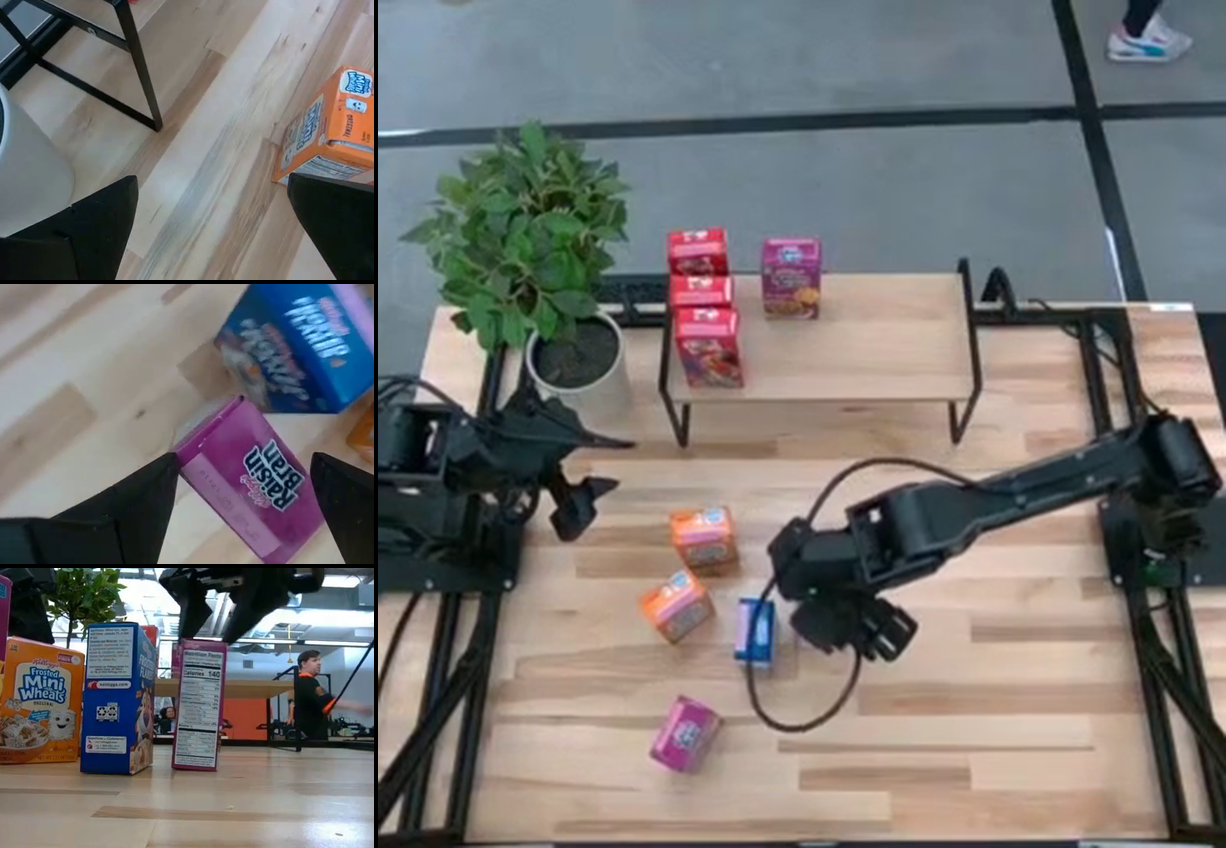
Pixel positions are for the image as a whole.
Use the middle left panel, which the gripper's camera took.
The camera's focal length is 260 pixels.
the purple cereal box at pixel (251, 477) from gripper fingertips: 0.6 cm
